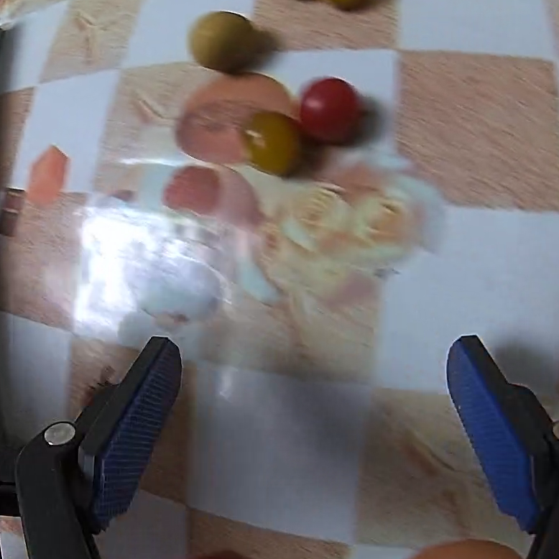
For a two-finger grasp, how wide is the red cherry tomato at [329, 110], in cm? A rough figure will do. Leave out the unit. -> 2
